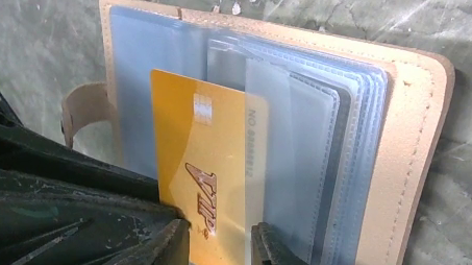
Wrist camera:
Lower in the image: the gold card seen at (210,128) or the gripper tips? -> In the image, the gripper tips appear lower than the gold card seen at (210,128).
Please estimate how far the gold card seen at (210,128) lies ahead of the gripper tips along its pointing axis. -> 0.023 m more.
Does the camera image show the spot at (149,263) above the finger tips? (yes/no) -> No.
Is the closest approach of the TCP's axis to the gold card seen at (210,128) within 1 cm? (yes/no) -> No.
